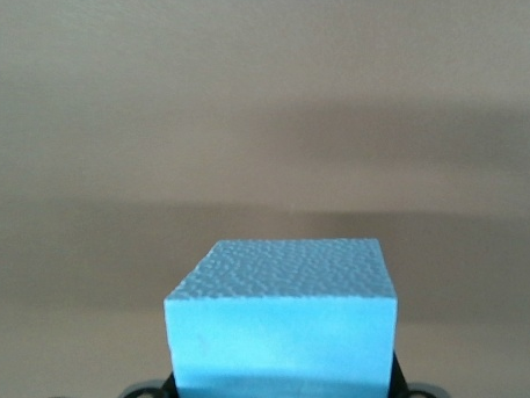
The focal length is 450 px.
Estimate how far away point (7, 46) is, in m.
0.214
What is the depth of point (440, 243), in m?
0.252
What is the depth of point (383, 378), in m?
0.113
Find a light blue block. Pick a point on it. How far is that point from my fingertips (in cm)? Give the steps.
Where the fingertips would meet: pixel (297, 359), depth ≈ 16.4 cm
Light blue block: pixel (281, 326), depth ≈ 10.9 cm
Forward = object depth − fingertip depth = 10.9 − 16.4 = -5.5 cm
Right of the fingertips ≈ 0.0 cm
Down from the fingertips ≈ -2.8 cm
Distance = √(forward² + right² + down²) = √((-5.5)² + 0.0² + (-2.8)²) = 6.2 cm
